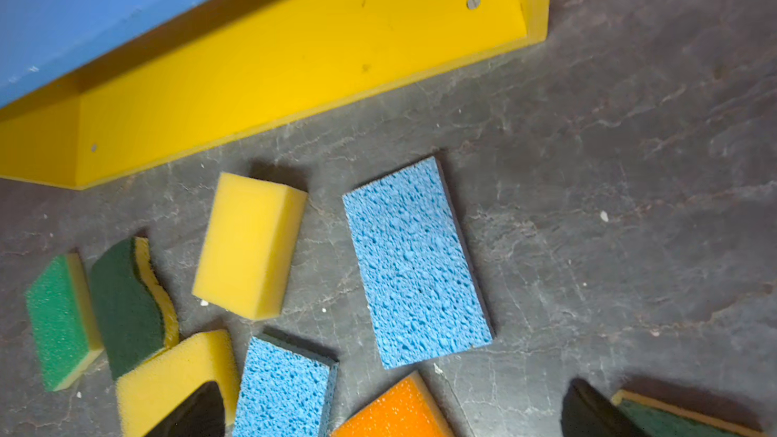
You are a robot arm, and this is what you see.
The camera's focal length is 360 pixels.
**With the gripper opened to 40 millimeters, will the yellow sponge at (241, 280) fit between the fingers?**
nope

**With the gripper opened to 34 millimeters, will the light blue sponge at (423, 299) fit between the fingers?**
nope

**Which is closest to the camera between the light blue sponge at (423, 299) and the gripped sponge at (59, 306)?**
light blue sponge

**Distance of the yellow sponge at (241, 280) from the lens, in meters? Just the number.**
0.274

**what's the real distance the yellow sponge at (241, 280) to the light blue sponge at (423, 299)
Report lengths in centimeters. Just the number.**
14.2

